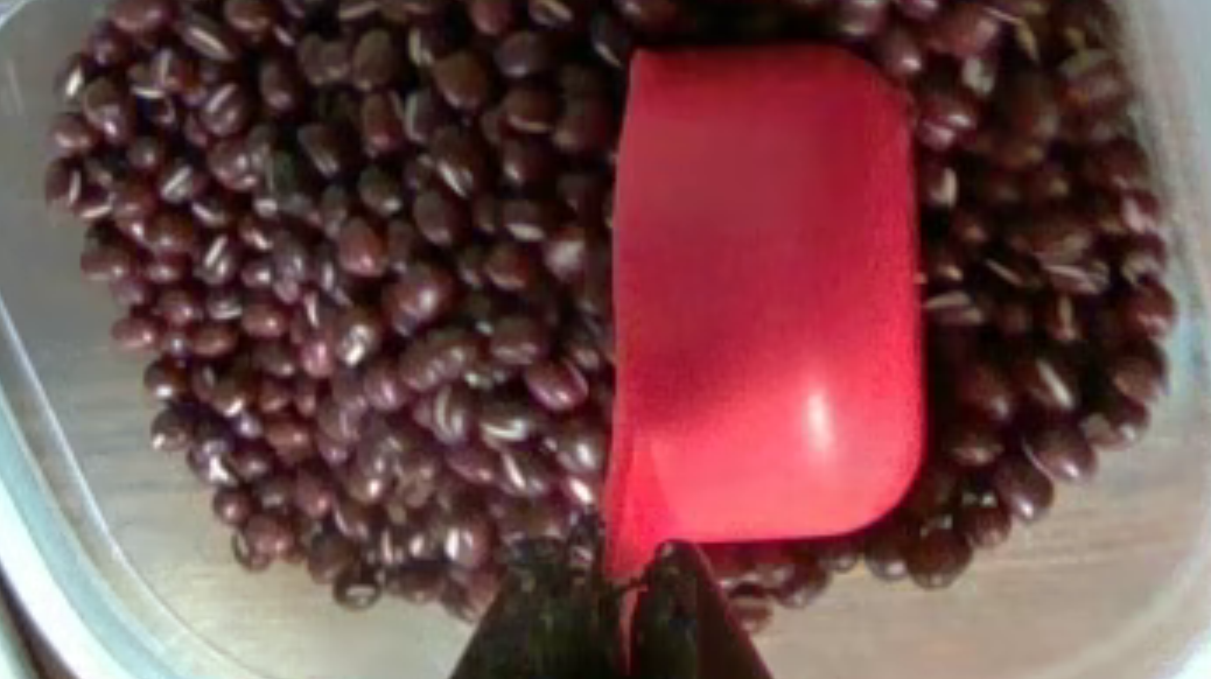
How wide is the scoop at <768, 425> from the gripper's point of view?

about 3cm

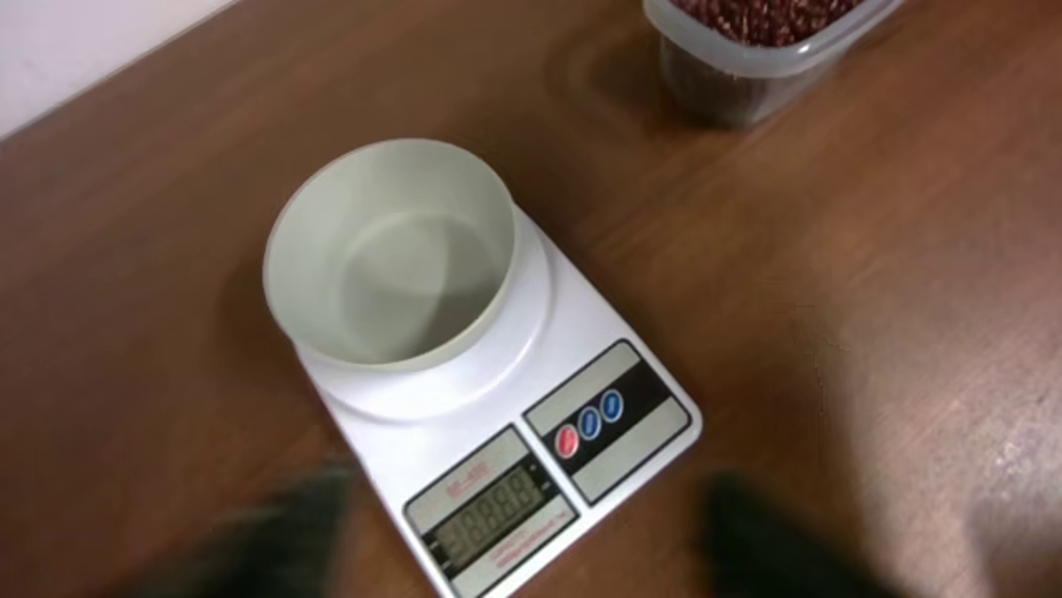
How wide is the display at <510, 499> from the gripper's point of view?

about 2cm

